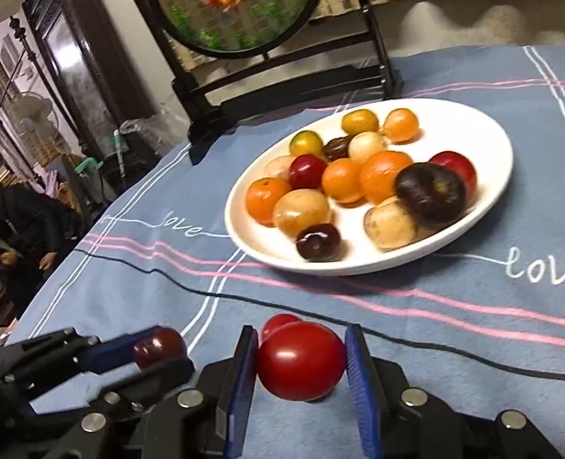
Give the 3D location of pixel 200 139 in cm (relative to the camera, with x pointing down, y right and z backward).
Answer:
(-16.1, -14.8, -57.0)

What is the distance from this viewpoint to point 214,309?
259 mm

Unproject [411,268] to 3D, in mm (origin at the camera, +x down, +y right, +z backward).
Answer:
(25, 84, -206)

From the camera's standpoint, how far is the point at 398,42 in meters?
0.907

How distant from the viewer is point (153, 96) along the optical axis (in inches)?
61.20

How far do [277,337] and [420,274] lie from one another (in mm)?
125

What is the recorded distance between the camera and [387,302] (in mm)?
196

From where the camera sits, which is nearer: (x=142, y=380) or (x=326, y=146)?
(x=142, y=380)

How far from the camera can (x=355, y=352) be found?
10.2cm

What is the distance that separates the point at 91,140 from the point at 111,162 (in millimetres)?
237

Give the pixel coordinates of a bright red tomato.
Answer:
[301, 360]

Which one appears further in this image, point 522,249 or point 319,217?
point 319,217

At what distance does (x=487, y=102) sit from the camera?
306 millimetres

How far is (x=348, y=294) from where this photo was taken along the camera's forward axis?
0.215 metres

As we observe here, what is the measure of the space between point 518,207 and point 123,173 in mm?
1760

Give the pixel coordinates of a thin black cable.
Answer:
(528,373)

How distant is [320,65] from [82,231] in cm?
153.7

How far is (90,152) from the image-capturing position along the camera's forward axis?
1770 millimetres
